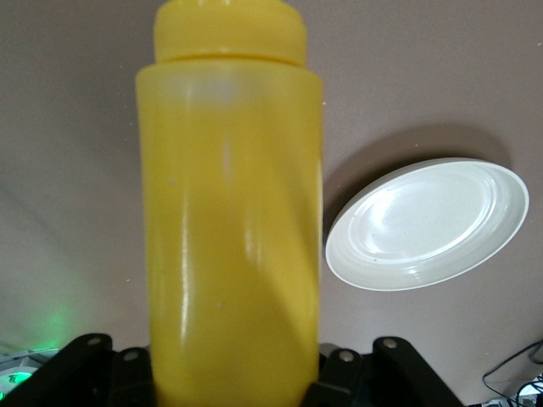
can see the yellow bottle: Yes.
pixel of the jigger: No jigger in view.
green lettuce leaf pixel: Can't see any green lettuce leaf.
